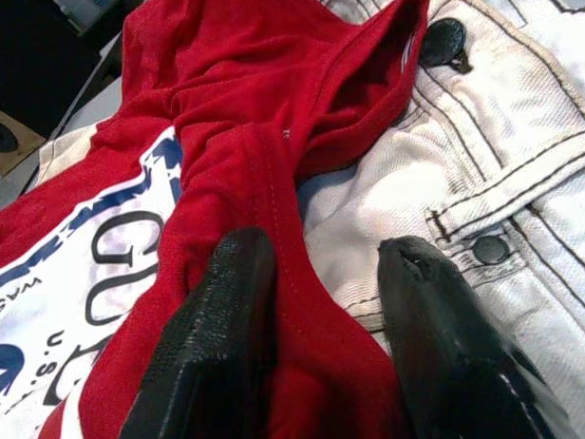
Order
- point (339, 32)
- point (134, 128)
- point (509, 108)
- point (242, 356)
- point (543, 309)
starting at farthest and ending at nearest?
1. point (134, 128)
2. point (339, 32)
3. point (509, 108)
4. point (543, 309)
5. point (242, 356)

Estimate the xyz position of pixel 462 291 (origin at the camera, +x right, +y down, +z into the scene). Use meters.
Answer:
(0.032, 0.014, 0.072)

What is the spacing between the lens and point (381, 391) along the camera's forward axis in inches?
3.11

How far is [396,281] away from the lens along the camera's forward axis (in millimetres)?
87

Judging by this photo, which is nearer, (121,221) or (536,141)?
(536,141)

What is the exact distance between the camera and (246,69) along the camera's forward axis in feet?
0.583

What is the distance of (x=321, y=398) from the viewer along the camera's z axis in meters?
0.077

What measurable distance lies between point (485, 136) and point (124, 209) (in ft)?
0.518

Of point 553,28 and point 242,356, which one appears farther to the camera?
point 553,28

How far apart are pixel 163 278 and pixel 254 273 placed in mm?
31

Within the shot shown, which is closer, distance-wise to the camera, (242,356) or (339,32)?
(242,356)

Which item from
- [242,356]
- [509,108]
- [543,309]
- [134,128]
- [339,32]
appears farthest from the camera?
[134,128]

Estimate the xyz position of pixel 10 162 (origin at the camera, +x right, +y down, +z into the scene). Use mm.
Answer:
(-543, -111, 740)

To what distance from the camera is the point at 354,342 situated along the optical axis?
8.7cm

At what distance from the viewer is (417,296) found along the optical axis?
74 millimetres

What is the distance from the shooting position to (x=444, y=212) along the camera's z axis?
0.334 feet

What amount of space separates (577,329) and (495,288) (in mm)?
17

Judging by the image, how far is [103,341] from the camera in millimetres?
135

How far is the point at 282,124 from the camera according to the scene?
0.469 ft

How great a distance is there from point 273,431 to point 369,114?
9.6 centimetres

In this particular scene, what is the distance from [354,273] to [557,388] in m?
0.051

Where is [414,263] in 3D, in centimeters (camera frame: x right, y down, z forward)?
(2.6, 1.0, 8.3)

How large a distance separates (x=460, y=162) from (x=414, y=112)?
2.9 cm
